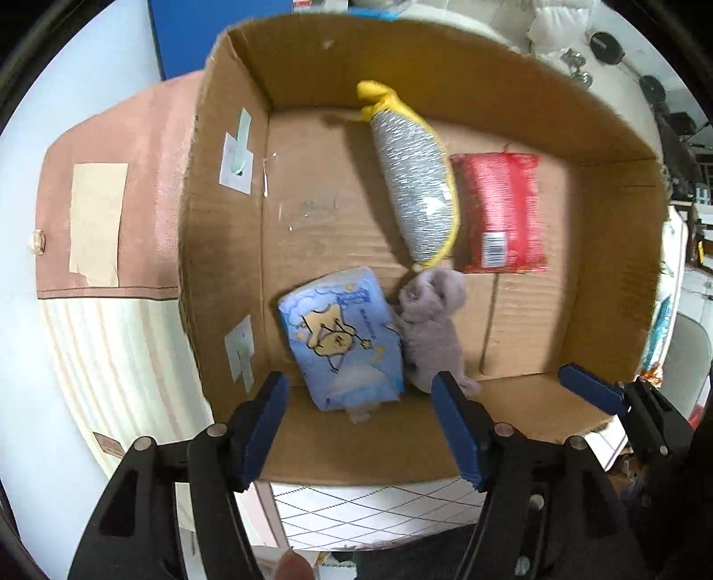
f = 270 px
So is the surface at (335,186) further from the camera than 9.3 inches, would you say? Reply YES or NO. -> NO
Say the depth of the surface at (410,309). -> around 7 inches
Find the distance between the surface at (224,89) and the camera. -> around 4 inches
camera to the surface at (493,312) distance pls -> around 9 inches
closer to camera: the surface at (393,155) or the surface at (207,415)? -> the surface at (393,155)
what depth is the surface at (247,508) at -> around 10 inches
